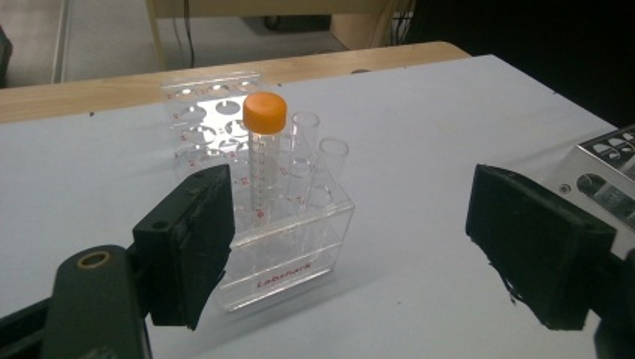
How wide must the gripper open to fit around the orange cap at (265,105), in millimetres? 20 mm
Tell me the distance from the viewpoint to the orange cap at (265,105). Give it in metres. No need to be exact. 0.15 m
